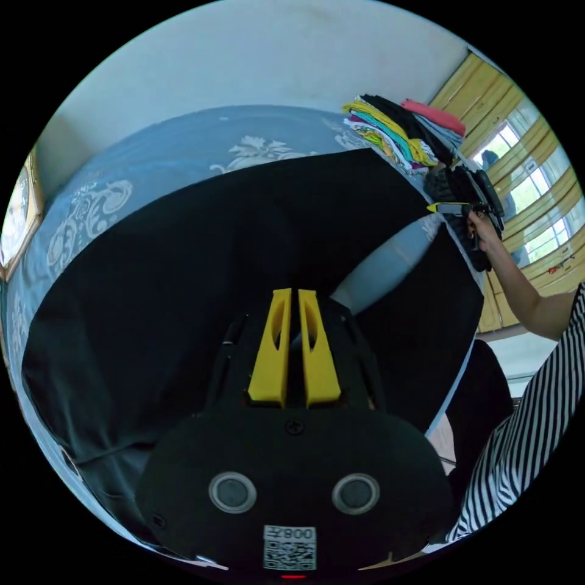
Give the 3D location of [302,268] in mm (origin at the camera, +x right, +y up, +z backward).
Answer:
(10, 38, -224)

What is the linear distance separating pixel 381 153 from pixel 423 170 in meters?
0.268

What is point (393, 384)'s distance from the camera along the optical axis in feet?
0.672

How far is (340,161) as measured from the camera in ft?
1.123

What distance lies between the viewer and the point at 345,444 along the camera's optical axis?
0.041 metres

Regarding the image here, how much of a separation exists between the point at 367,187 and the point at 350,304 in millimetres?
305

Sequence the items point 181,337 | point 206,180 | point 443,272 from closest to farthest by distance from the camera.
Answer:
point 181,337 < point 206,180 < point 443,272

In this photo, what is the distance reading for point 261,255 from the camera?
0.215 m

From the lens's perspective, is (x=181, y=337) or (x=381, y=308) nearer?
(x=181, y=337)

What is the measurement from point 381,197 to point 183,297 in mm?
442

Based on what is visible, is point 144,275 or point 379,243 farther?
point 379,243

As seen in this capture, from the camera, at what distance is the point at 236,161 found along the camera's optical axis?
0.259 m

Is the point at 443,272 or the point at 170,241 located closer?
the point at 170,241

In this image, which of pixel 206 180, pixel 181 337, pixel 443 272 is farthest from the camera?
pixel 443 272

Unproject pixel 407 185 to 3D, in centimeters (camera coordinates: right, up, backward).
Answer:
(37.5, 36.9, -42.2)

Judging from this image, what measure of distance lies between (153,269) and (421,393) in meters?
0.438

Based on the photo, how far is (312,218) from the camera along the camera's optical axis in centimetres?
25.6

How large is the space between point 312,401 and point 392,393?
21.7 centimetres

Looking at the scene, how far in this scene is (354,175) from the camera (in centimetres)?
33.4

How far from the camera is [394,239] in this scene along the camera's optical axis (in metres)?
0.304

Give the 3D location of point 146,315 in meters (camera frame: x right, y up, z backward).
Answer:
(-0.171, -0.021, -0.153)

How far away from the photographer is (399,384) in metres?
0.207

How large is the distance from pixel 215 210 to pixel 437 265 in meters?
0.465
